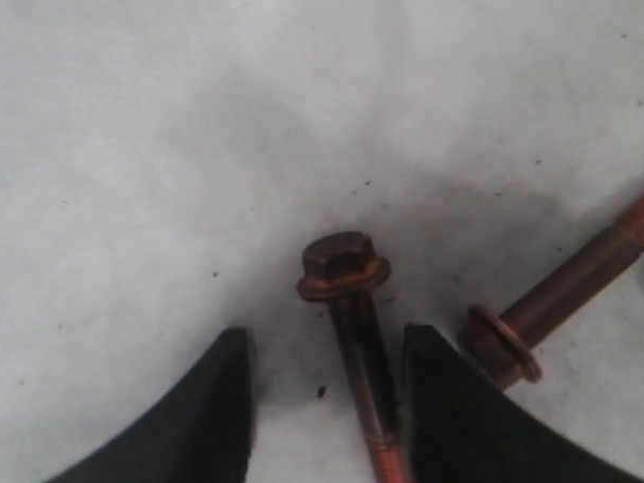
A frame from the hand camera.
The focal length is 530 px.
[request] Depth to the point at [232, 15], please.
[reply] about 4 inches
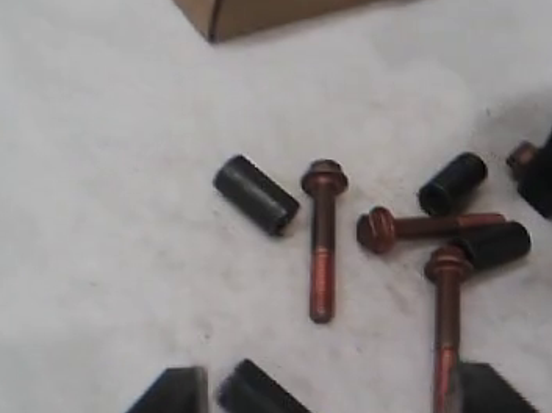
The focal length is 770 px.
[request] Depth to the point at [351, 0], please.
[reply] about 17 inches
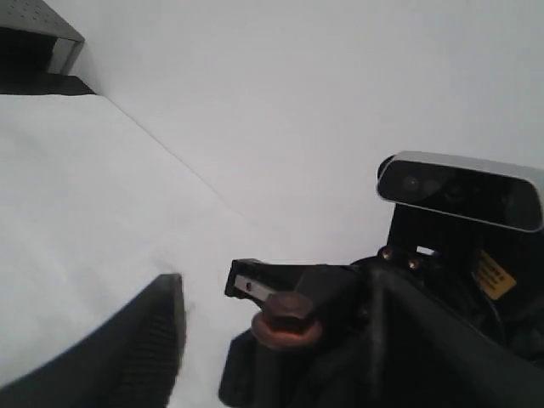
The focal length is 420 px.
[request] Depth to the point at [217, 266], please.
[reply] about 23 inches
